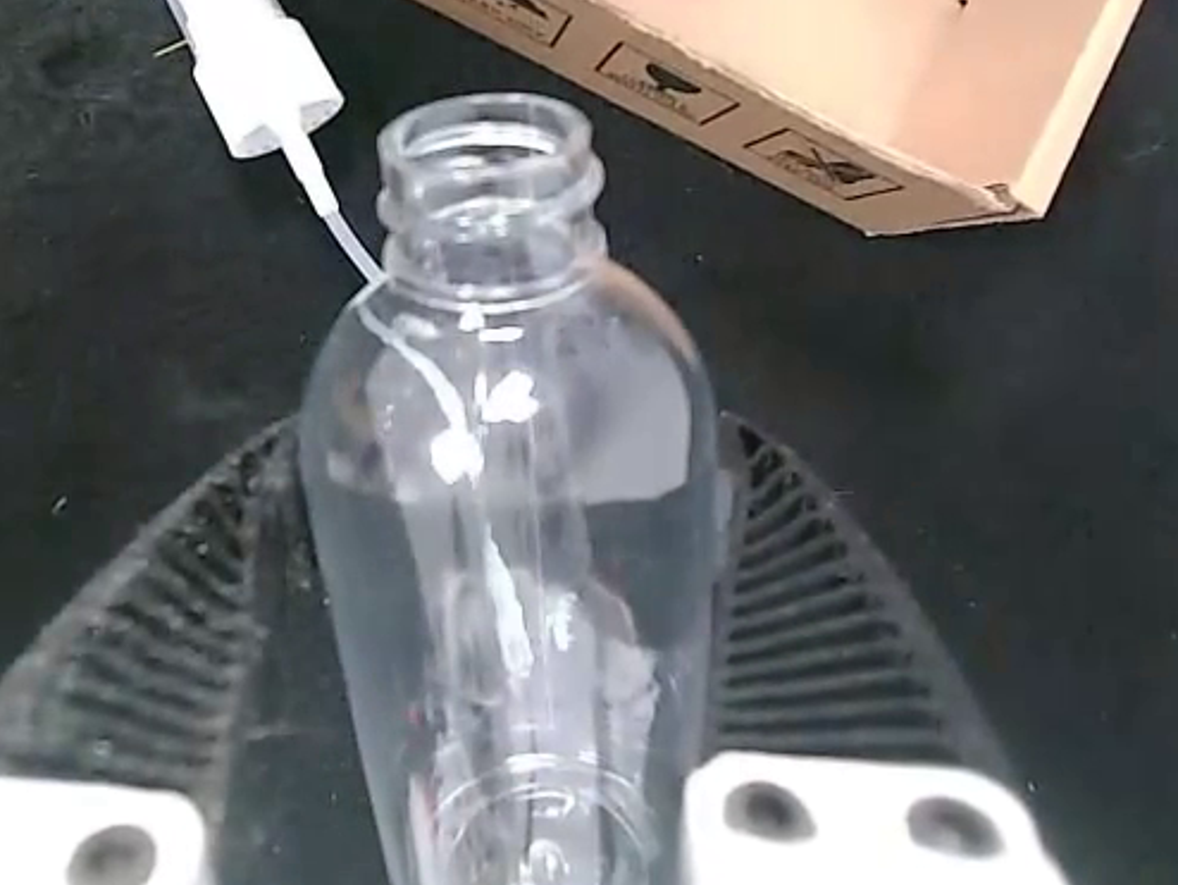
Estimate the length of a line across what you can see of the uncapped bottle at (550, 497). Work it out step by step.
Actual size ≈ 4.6 cm
Edges: (304, 497), (723, 497)
Apparent size = 723 - 304 = 419 px
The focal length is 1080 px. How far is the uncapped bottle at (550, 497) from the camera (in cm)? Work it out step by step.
Distance from the camera = focal length * actual size / apparent size = 1080 * 4.6 / 419 = 11.9 cm
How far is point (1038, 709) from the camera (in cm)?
22.7
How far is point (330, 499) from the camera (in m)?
0.116
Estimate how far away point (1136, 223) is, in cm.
23.1
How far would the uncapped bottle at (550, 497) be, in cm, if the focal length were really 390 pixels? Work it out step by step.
Distance from the camera = focal length * actual size / apparent size = 390 * 4.6 / 419 = 4.3 cm
